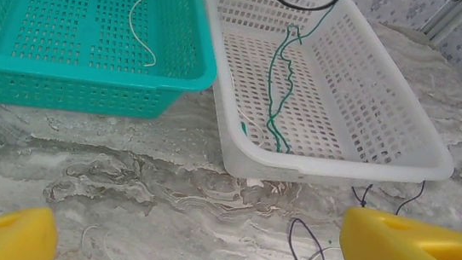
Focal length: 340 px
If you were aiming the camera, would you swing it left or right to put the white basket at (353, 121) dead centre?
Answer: right
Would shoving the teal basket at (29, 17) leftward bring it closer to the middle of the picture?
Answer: no
